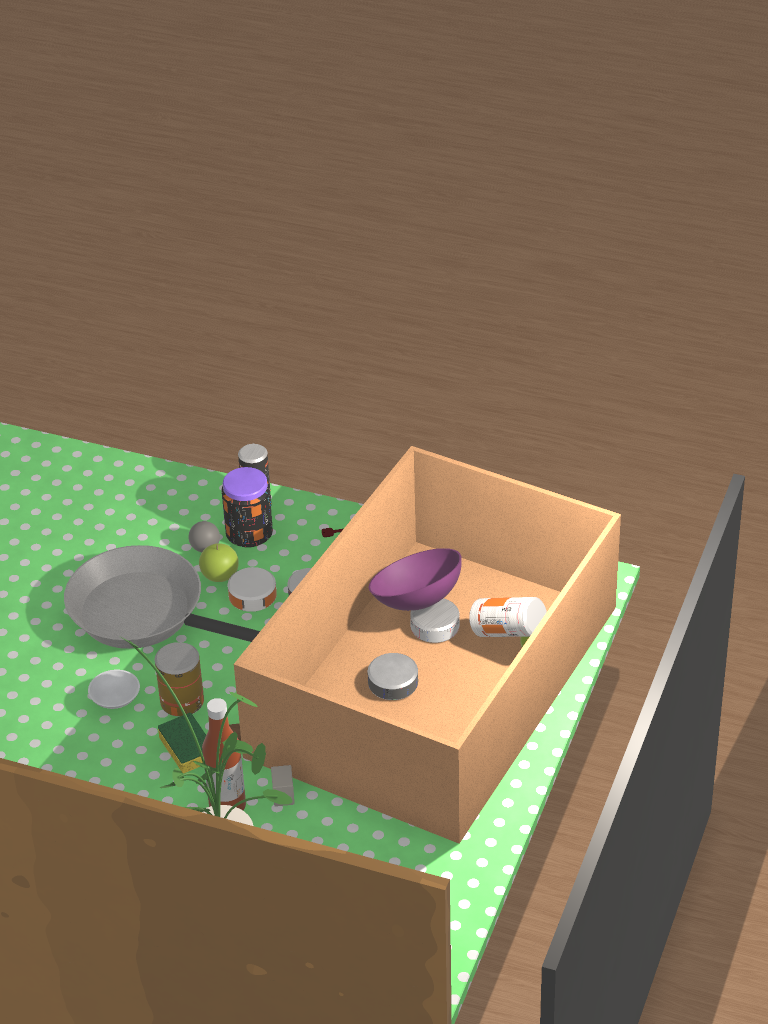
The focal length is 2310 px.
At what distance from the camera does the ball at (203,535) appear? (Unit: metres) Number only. 4.14
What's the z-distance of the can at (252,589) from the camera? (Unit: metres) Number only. 4.06
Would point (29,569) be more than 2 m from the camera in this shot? yes
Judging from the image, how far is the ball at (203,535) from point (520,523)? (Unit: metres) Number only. 0.57
